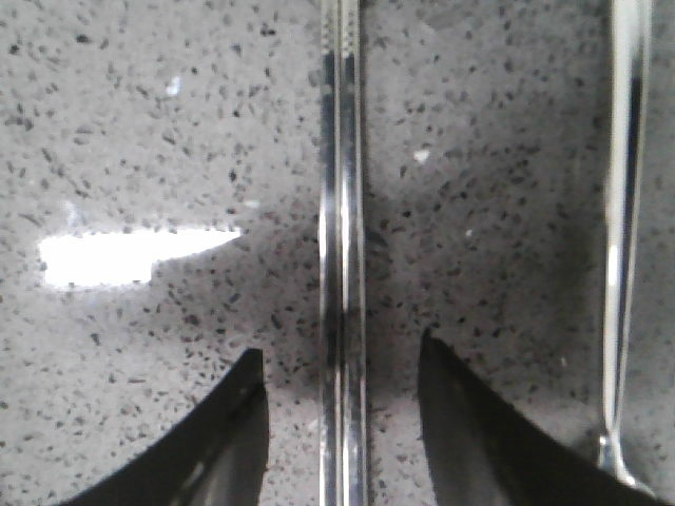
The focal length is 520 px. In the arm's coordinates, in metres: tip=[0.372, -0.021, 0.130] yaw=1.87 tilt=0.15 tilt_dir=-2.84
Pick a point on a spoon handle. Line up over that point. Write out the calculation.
Spoon handle: pixel (623, 211)
Where the gripper would land: (346, 353)
Error right in the picture ≈ 0.066 m
Error up in the picture ≈ 0.034 m
Picture right, in the arm's axes = (cos(yaw), sin(yaw)) = (cos(1.87), sin(1.87)) = (-0.295, 0.956)
Picture up, in the arm's axes = (-sin(yaw), cos(yaw)) = (-0.956, -0.295)
Move = error right × picture right + error up × picture up = 0.066 × (-0.295, 0.956) + 0.034 × (-0.956, -0.295) = (-0.052, 0.053) m
Target = tip + move = (0.372, -0.021) + (-0.052, 0.053) = (0.320, 0.032) m
Length of the move = √((-0.052)² + 0.053²) = 0.074 m
Lined up before moving (within 0.02 m)? 0.074 ≥ 0.02, so no
